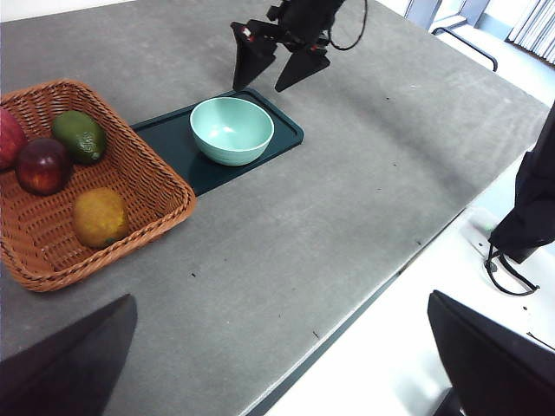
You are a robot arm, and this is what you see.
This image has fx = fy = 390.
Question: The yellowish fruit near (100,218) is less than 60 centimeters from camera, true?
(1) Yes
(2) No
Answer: (1) Yes

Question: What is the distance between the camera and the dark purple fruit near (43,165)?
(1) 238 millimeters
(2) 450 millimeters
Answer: (2) 450 millimeters

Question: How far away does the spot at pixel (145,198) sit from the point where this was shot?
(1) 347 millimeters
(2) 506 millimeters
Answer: (2) 506 millimeters

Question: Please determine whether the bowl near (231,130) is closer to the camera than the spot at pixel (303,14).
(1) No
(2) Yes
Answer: (1) No

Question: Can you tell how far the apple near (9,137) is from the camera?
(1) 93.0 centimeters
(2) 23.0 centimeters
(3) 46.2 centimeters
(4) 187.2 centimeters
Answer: (3) 46.2 centimeters

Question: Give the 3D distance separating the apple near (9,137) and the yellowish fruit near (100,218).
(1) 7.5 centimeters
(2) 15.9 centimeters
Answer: (2) 15.9 centimeters

